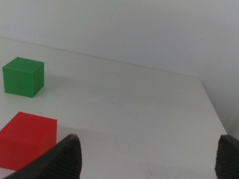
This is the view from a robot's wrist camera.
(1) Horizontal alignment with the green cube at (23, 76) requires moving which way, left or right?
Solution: Left.
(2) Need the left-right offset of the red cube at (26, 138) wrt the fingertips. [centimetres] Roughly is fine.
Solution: 14 centimetres left.
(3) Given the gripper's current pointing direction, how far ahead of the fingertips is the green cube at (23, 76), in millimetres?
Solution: 284 millimetres.
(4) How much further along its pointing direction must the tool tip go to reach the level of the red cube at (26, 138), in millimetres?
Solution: 126 millimetres.
